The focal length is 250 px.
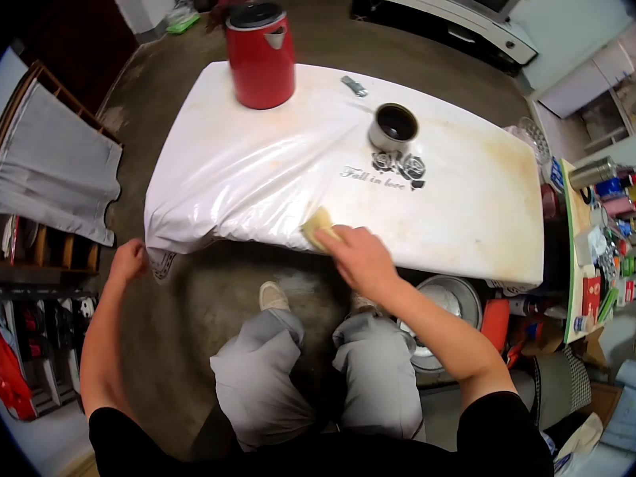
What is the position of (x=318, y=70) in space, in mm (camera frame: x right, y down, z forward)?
(-5, -416, 504)

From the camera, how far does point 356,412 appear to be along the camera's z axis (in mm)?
377

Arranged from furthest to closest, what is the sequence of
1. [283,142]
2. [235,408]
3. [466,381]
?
[283,142], [235,408], [466,381]

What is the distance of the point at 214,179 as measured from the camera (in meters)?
0.461

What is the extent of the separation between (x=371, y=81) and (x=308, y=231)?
1.388 ft

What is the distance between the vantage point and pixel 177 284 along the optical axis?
0.889 meters

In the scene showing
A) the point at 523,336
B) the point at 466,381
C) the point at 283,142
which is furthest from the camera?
the point at 523,336

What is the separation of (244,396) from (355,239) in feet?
1.108

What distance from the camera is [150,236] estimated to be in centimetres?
47.8

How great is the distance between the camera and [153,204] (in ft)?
1.493

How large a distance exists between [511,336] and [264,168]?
4.254 ft

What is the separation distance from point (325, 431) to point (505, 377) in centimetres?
38.9

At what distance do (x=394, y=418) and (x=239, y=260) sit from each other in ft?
2.491

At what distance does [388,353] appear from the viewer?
37.5 cm

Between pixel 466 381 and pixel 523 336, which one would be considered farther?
pixel 523 336

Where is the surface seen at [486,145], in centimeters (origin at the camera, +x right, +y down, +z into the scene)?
(45.8, -25.9, 52.0)

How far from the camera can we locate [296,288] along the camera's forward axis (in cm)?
89.3

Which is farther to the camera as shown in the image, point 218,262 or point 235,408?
point 218,262

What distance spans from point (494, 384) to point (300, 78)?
0.719 metres

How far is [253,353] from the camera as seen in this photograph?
15.37 inches

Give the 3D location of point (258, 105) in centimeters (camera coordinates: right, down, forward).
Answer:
(-13.1, -28.4, 46.3)

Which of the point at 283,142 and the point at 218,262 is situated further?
the point at 218,262

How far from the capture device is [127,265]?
1.257 feet
